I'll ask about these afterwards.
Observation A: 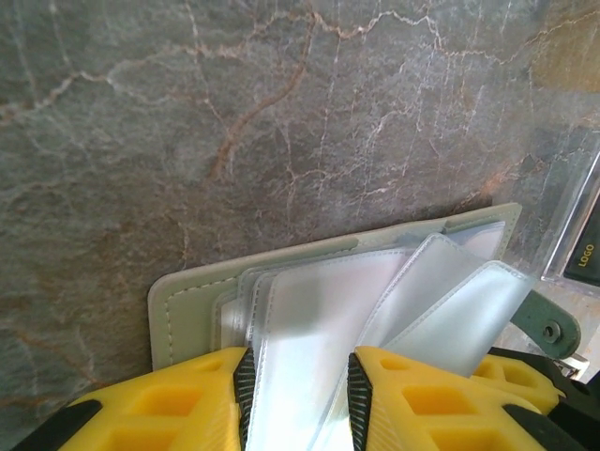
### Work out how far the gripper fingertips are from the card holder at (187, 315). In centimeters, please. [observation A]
3.1

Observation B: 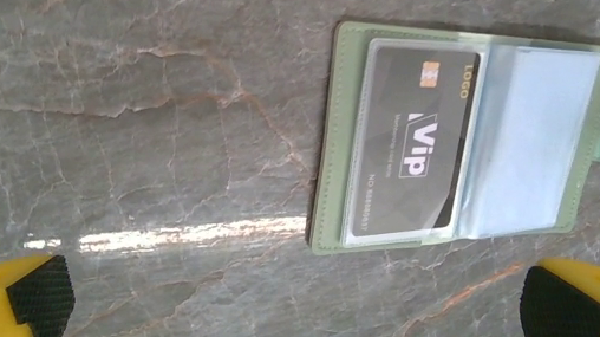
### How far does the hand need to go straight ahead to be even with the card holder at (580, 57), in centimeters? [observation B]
14.1

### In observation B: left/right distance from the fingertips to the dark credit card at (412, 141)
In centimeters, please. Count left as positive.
-5.1

